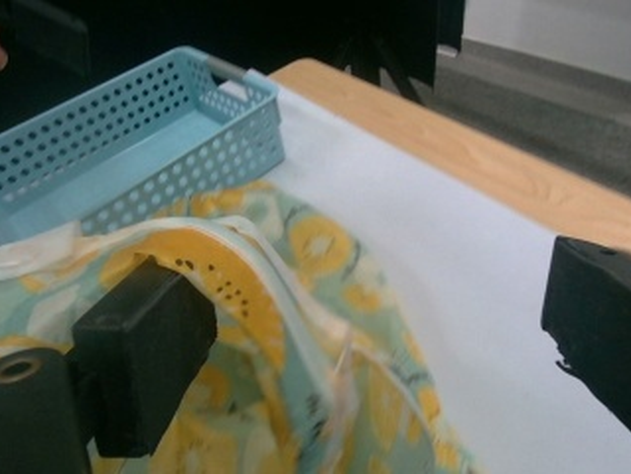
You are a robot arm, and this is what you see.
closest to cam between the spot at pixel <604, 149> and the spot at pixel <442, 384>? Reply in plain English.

Between the spot at pixel <442, 384> and the spot at pixel <604, 149>, the nearer to the camera turns out to be the spot at pixel <442, 384>.

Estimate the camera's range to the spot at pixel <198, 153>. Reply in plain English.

The distance between the lens and the spot at pixel <198, 153> is 1.3 feet.

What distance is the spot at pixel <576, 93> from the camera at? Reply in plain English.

Along the camera's viewing axis, the spot at pixel <576, 93> is 4.8 feet out.

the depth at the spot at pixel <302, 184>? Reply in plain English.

Seen from the camera, the spot at pixel <302, 184> lies at a depth of 1.5 feet.

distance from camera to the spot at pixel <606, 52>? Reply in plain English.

The camera is separated from the spot at pixel <606, 52> by 4.5 feet.

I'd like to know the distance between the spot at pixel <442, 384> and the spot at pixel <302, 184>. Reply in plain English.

The estimated distance from the spot at pixel <302, 184> to the spot at pixel <442, 384> is 0.8 feet.

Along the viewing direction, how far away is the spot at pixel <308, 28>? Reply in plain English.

Measured from the camera, the spot at pixel <308, 28> is 4.6 feet away.

